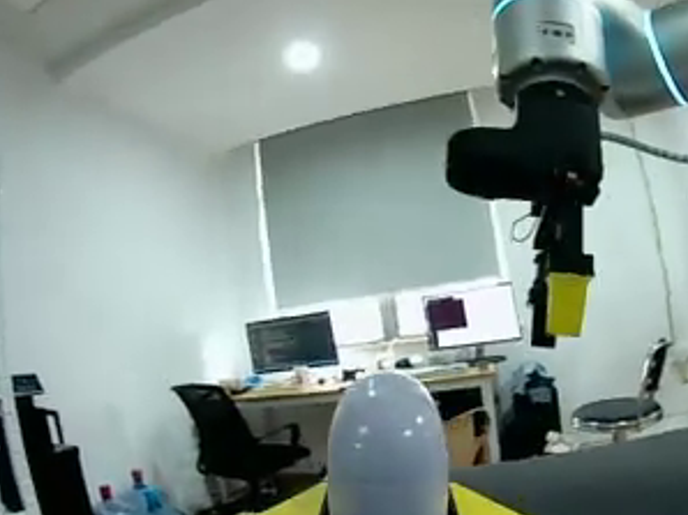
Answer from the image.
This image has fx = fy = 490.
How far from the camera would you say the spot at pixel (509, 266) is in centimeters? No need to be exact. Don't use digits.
two hundred eighty-three centimetres

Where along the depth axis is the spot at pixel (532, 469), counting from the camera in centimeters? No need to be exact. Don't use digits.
sixty-seven centimetres

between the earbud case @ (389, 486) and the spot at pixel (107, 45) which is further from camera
the spot at pixel (107, 45)

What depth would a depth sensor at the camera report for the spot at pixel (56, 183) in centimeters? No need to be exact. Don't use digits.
two hundred nine centimetres

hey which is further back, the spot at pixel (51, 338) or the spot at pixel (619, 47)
the spot at pixel (51, 338)

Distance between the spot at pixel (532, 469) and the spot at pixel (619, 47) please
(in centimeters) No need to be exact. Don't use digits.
sixty-one centimetres

